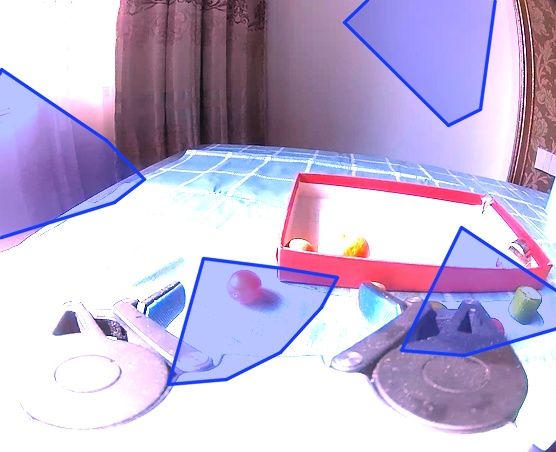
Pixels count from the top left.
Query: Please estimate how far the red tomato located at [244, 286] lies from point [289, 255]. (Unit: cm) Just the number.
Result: 4.2
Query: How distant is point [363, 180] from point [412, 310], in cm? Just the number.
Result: 29.2
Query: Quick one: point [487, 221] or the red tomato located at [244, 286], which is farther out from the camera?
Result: point [487, 221]
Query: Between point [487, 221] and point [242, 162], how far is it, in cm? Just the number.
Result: 46.7
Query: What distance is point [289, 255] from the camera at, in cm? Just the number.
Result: 20.1
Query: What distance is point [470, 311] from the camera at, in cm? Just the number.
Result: 7.9
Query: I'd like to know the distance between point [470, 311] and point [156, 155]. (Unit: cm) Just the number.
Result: 93.2
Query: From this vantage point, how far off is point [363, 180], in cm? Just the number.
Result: 35.0
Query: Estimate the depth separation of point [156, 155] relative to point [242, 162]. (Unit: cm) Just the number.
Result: 29.7
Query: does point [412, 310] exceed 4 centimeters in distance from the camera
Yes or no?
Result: Yes.
